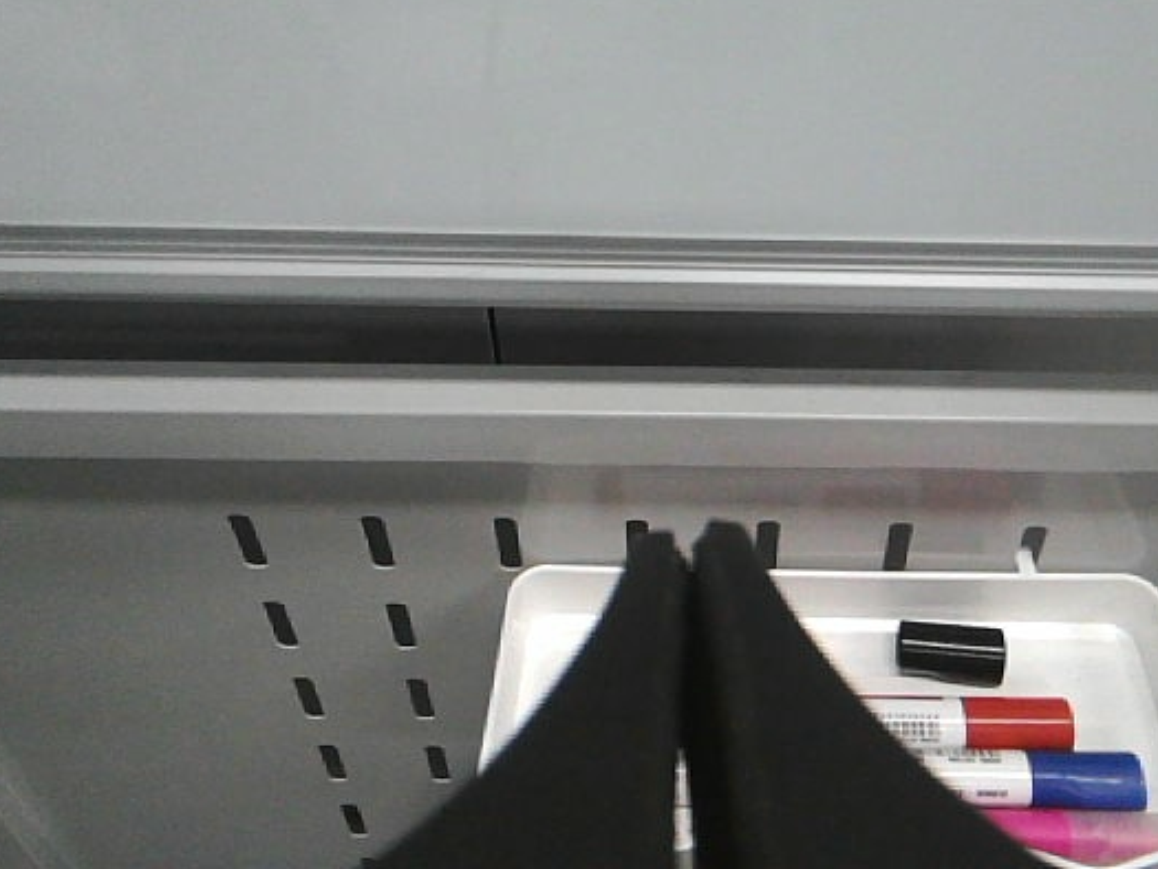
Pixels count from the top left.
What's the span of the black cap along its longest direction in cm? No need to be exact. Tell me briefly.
About 3 cm, I think.
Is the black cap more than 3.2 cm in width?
no
